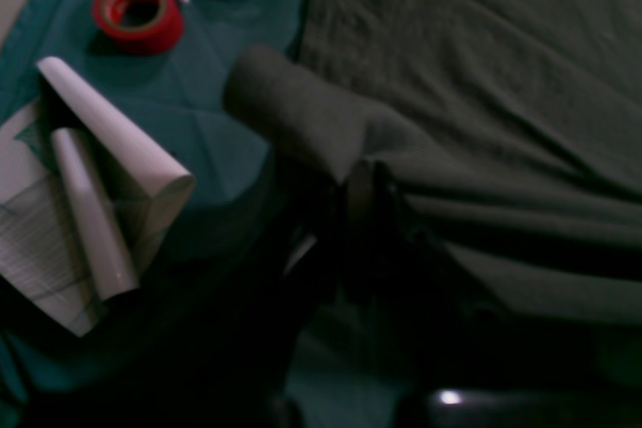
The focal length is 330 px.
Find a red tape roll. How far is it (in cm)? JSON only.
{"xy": [146, 37], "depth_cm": 19.3}
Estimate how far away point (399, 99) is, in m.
0.211
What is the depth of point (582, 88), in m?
0.227
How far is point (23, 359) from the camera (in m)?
0.161
